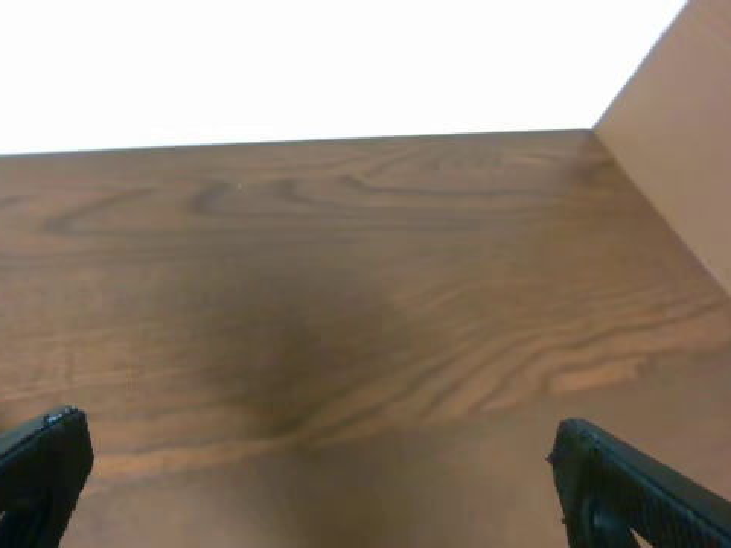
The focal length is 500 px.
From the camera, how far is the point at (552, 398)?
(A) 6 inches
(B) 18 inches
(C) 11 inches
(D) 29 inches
(B) 18 inches
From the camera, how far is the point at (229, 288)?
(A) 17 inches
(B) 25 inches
(A) 17 inches
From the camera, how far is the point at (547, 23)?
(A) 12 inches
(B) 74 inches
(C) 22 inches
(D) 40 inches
(C) 22 inches
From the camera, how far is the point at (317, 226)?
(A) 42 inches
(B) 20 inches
(B) 20 inches
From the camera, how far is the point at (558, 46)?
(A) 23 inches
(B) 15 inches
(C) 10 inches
(A) 23 inches
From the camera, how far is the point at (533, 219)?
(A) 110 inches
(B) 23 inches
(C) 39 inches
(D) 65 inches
(B) 23 inches
